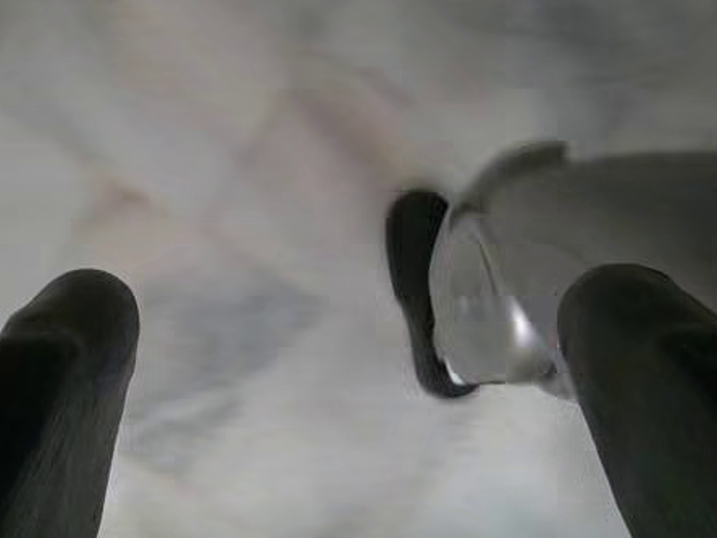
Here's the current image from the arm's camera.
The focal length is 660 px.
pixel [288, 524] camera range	63.9 cm
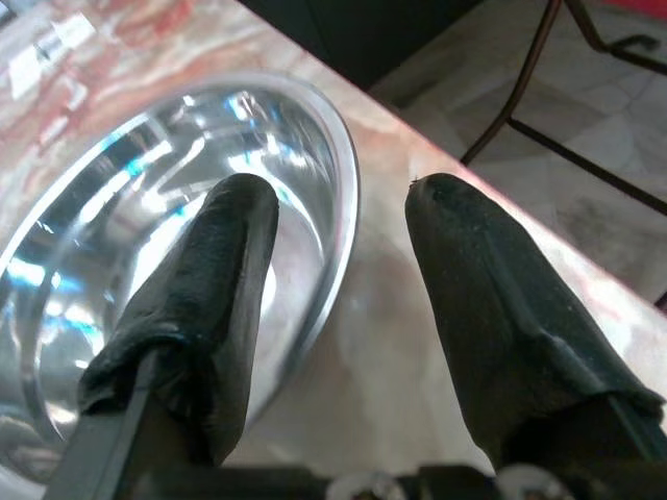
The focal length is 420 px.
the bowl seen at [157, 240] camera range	18.6 cm
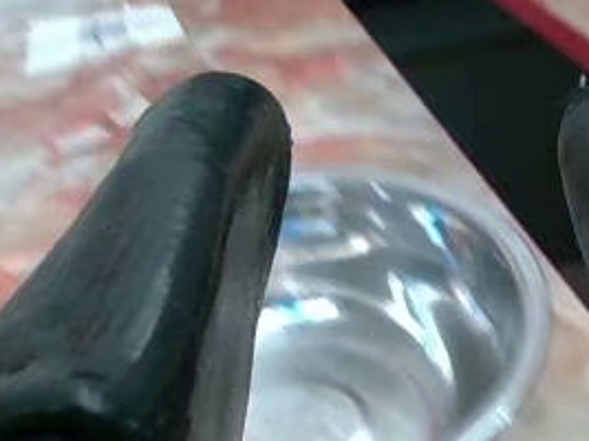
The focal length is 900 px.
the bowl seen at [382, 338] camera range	29.5 cm
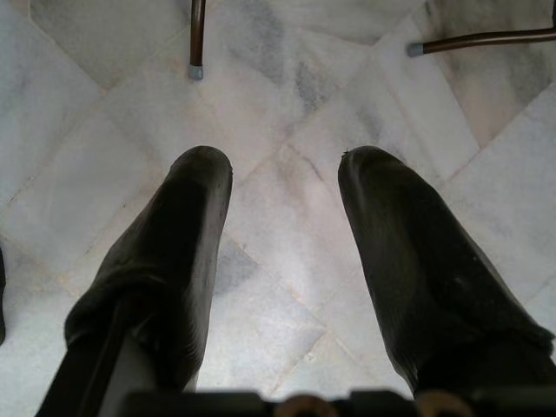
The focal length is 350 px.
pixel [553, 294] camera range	80.0 cm
